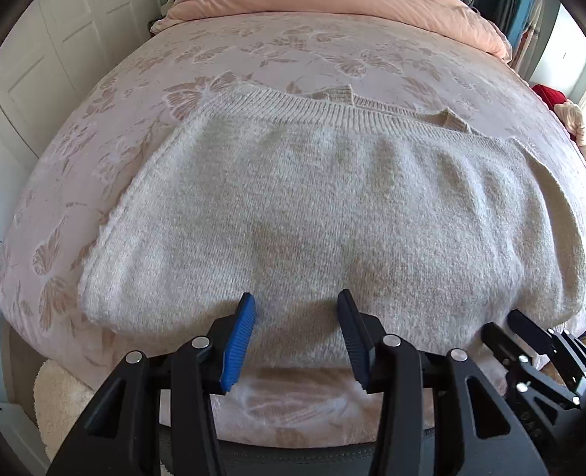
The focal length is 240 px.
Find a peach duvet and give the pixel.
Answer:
(334, 7)

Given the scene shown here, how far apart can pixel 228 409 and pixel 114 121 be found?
40.2cm

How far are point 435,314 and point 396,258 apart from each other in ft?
0.144

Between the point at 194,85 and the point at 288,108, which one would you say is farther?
the point at 194,85

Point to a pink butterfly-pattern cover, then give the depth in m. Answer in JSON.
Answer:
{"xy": [104, 148], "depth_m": 0.227}

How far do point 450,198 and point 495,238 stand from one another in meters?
0.053

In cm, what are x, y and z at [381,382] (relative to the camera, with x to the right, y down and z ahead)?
(2.8, 4.6, 6.1)

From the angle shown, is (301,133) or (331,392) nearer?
(331,392)

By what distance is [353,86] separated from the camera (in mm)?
279

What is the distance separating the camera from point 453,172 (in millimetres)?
165

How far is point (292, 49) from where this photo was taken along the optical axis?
1.125 ft

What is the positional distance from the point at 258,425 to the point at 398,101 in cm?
39.3

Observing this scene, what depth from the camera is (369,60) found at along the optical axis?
33.1 cm

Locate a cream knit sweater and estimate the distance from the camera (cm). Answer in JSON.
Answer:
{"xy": [315, 201], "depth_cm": 15.1}

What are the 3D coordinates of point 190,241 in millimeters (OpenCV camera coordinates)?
(-65, 2, 141)

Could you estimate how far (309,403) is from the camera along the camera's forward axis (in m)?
0.132

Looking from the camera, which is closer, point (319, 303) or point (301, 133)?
point (319, 303)

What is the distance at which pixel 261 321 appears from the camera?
122 millimetres

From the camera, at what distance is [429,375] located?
61 millimetres

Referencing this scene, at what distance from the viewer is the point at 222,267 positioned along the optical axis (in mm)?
133
